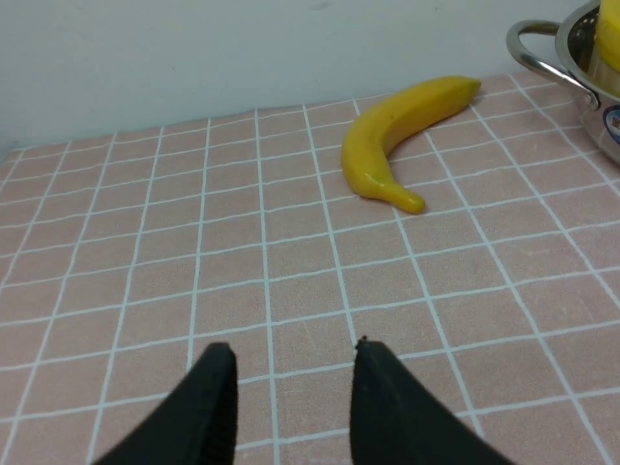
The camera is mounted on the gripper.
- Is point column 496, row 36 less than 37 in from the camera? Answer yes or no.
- Yes.
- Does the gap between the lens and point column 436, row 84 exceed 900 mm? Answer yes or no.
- No.
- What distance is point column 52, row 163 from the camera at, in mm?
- 545 mm.
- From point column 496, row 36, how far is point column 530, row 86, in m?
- 0.056 m.
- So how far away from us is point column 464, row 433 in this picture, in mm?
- 82 mm.
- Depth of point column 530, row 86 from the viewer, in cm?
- 53.7 cm.
